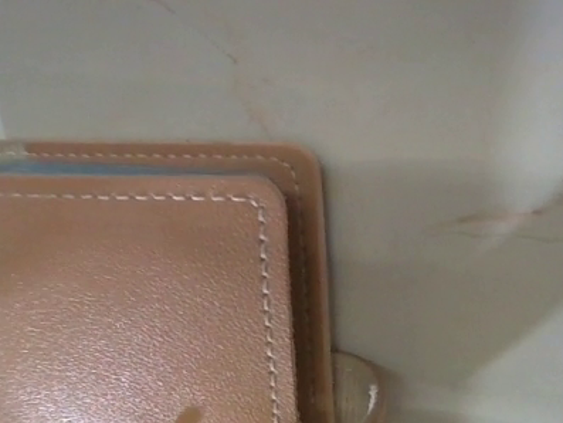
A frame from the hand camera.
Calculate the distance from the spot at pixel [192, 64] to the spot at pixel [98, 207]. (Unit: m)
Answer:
about 0.028 meters
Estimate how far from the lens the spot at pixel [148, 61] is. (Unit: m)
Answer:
about 0.099 meters
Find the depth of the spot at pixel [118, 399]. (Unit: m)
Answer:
about 0.107 meters
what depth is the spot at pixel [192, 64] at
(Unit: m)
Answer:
about 0.096 meters
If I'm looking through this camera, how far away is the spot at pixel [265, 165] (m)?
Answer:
about 0.095 meters
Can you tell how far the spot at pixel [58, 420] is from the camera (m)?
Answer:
about 0.114 meters
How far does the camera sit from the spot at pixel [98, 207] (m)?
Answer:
about 0.093 meters
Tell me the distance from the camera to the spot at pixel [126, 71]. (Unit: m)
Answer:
about 0.101 meters
